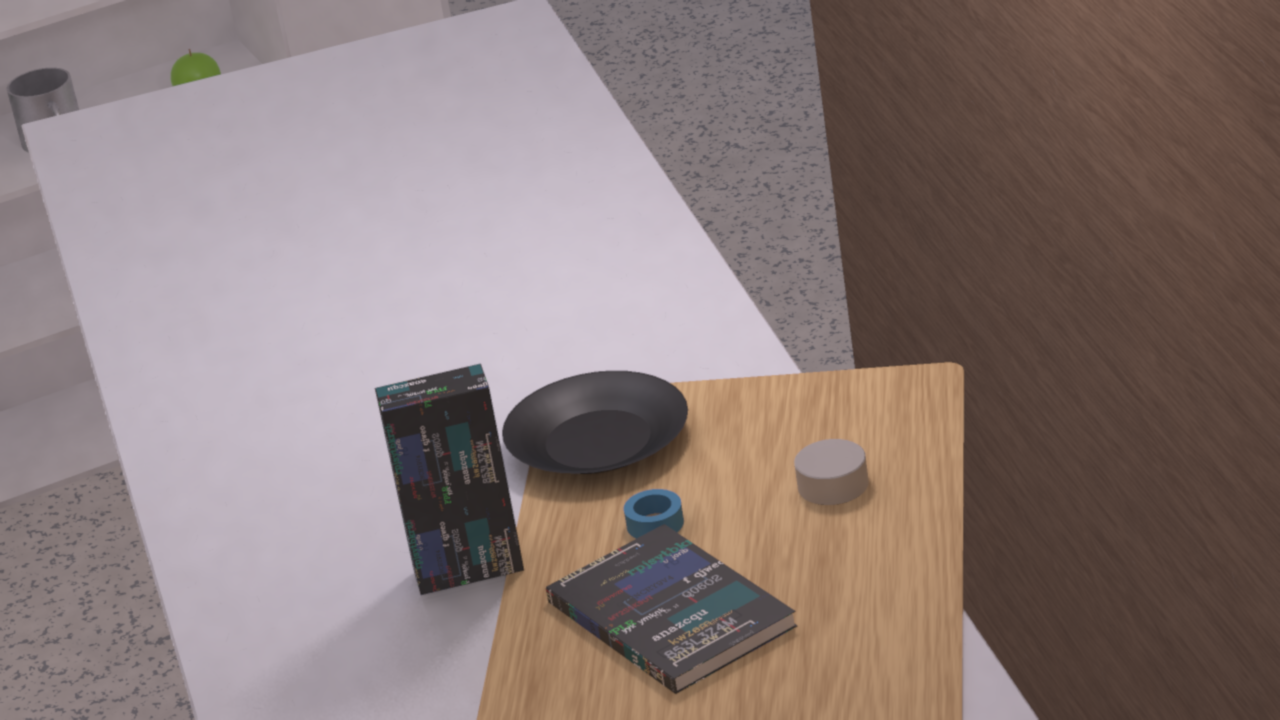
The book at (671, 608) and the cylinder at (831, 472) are 0.2 m apart.
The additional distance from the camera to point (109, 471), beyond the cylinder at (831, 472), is 1.8 m.
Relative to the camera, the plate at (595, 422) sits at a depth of 2.8 m.
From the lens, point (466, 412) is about 2.6 m away.
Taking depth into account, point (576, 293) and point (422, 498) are 0.5 m apart.
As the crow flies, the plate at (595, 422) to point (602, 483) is 0.1 m.
